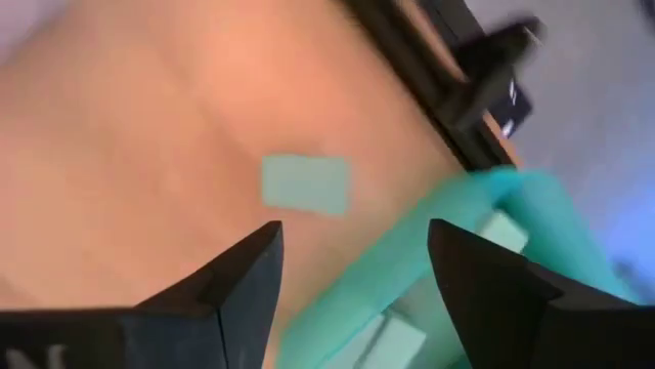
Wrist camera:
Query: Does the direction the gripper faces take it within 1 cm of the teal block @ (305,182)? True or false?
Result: False.
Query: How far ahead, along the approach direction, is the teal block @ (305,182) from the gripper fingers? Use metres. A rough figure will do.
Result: About 0.09 m, forward only.
